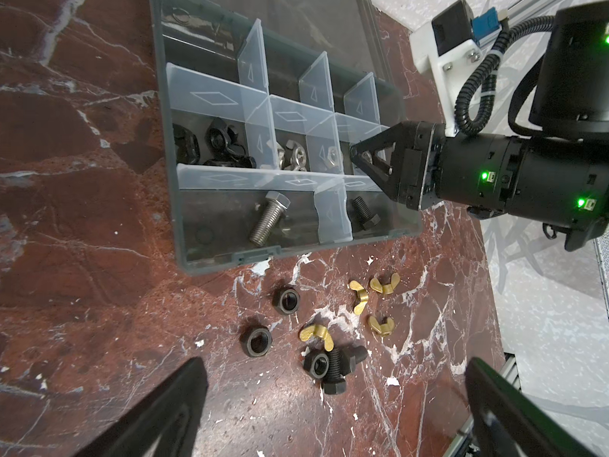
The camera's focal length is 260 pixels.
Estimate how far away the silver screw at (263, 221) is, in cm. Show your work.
True size: about 5.1 cm
Endpoints: (251, 242), (281, 194)
Size in pixels = sqrt((281 - 251)^2 + (242 - 194)^2) = 57 px
Depth = focal length * true size / size in pixels = 260 * 5.1 / 57 = 23.3 cm
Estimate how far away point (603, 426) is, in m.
0.54
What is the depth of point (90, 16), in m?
0.19
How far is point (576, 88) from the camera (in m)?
0.14
